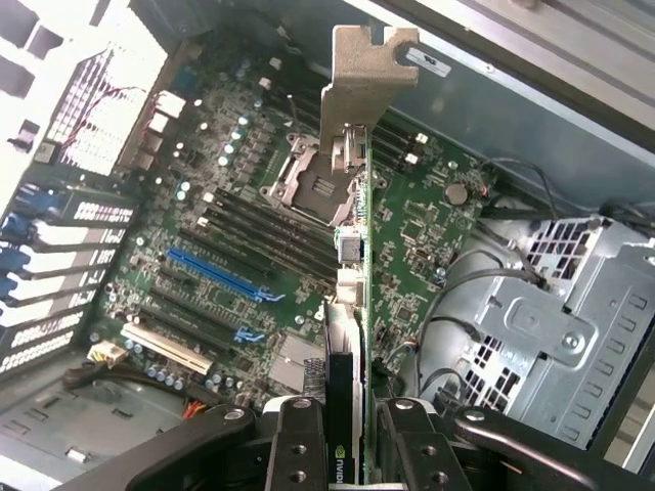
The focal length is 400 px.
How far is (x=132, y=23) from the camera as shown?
0.883 ft

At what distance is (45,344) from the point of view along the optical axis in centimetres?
32.4

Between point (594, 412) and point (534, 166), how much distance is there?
0.201 meters

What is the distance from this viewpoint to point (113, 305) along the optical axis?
37.6 centimetres

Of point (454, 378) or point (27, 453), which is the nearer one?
point (27, 453)

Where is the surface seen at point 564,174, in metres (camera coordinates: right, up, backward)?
(0.192, 0.061, -0.322)

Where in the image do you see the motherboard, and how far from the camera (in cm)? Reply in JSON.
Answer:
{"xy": [236, 205], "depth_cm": 37.1}

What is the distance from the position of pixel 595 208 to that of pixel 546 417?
0.189m

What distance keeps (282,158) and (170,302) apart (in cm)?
17.0

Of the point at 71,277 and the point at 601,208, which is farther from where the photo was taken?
the point at 601,208

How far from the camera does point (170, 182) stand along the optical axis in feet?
1.219

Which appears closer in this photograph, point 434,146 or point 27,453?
point 27,453

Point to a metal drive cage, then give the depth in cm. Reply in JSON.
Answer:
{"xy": [553, 318], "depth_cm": 30.4}

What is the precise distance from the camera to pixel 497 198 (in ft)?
1.298

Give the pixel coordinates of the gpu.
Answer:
[350, 308]

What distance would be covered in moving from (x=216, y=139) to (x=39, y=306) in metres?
0.197

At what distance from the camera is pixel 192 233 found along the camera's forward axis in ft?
1.208

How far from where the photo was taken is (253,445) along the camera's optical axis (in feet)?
0.312

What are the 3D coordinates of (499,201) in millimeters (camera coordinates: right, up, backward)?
(171, 49, -396)

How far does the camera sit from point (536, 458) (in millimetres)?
84
